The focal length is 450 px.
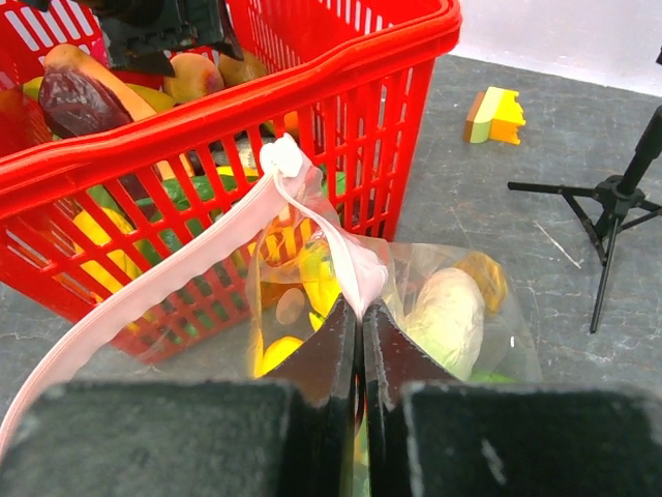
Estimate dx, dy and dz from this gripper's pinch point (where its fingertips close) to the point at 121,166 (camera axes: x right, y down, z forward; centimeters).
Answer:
(-10.5, -5.5, 6.2)

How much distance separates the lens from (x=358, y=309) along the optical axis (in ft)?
0.406

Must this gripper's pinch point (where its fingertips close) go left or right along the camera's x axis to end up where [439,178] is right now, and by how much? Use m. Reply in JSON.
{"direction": "right", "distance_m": 0.116}

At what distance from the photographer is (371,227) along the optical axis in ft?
1.342

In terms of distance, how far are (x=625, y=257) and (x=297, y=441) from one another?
18.84 inches

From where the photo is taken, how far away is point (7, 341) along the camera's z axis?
1.423 feet

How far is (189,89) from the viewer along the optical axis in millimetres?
510

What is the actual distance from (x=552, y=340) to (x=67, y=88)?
499 mm

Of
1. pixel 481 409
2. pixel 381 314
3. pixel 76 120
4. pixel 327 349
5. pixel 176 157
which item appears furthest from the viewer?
pixel 76 120

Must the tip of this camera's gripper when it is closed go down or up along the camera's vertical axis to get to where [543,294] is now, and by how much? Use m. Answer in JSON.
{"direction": "down", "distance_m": 0.026}

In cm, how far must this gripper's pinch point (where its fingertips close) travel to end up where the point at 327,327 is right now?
4.1

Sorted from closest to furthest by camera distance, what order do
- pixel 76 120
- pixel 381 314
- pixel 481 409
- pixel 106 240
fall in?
pixel 481 409 < pixel 381 314 < pixel 106 240 < pixel 76 120

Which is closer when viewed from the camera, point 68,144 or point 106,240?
point 68,144

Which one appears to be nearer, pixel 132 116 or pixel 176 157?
pixel 176 157

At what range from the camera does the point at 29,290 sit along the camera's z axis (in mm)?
255

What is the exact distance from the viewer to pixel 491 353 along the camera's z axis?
0.359 metres

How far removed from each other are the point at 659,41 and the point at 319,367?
696 millimetres

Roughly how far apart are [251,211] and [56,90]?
373 mm

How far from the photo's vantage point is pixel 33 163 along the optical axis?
196 millimetres

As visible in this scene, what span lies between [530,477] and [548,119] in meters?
0.620

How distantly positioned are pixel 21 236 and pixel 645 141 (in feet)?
1.372

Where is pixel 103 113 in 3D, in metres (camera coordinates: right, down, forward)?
(-0.217, -0.129, 0.444)

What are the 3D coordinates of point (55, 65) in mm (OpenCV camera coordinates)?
(-256, -170, 435)

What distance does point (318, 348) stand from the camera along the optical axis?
96 mm

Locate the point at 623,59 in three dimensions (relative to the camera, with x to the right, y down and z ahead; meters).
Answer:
(0.402, -0.260, 0.582)

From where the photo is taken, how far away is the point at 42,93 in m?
0.436

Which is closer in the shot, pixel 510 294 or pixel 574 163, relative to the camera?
pixel 510 294
